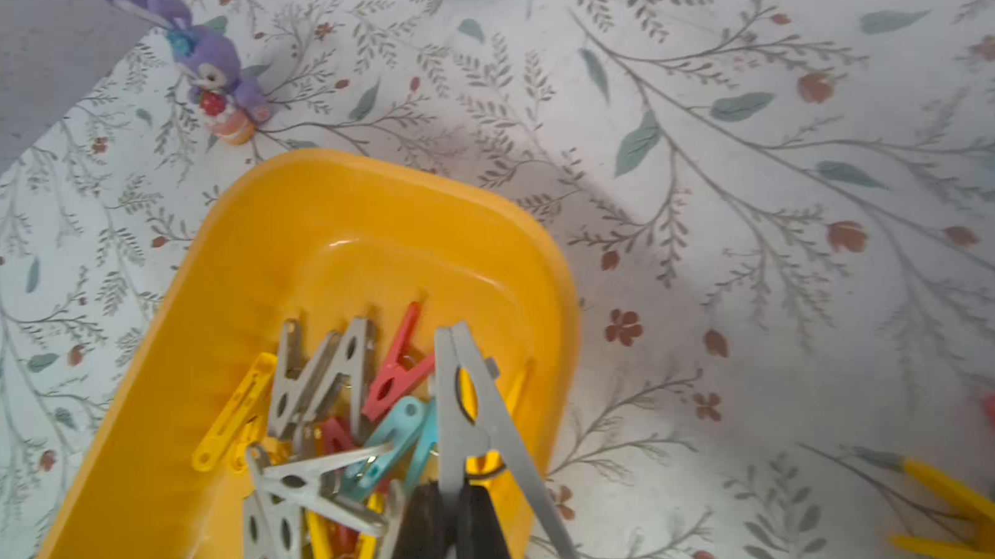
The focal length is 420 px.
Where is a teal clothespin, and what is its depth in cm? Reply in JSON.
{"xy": [398, 430], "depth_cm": 17.9}
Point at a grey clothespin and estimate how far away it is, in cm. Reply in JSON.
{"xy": [348, 363], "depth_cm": 20.6}
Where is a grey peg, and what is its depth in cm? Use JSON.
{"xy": [293, 388], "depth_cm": 20.8}
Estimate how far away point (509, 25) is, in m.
0.261
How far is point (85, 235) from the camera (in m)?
0.287
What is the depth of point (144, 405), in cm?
17.5
